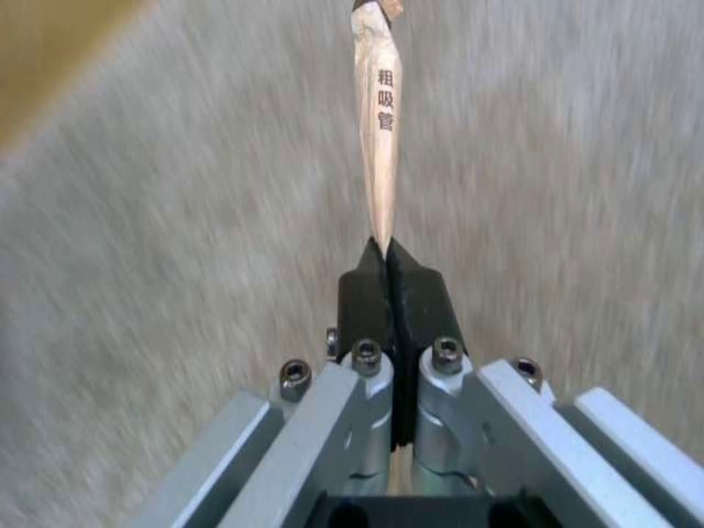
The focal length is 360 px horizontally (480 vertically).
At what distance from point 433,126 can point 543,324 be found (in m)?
0.11

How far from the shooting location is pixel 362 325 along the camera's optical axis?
0.10 metres

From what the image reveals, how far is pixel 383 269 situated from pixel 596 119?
14.5 centimetres

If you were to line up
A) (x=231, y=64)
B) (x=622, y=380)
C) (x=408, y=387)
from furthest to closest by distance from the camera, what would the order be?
(x=231, y=64)
(x=622, y=380)
(x=408, y=387)

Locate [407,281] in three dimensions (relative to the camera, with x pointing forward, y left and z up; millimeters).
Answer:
(118, -17, -5)

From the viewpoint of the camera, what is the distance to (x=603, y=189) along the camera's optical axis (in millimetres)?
174

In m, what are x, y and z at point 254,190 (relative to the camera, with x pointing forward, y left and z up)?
(0.245, 0.070, 0.037)

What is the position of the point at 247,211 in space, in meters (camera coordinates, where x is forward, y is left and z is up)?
(0.241, 0.073, 0.026)

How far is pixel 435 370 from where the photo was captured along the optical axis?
9.2 centimetres

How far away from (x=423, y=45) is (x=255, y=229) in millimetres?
148

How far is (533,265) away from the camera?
0.561 ft

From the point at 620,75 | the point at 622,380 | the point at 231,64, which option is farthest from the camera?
the point at 231,64

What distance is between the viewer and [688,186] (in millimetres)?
163

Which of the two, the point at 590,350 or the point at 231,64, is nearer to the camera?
the point at 590,350

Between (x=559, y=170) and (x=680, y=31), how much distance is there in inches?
3.53

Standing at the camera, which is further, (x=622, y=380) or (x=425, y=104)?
(x=425, y=104)

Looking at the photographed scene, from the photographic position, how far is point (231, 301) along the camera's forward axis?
219mm

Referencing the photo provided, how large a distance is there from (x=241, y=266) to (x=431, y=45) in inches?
6.65

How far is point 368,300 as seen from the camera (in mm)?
112

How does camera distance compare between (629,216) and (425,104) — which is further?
(425,104)

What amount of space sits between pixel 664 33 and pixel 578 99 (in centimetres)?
5.3

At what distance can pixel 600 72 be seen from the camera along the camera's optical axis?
19.7 centimetres

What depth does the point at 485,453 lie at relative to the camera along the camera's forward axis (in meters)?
0.08
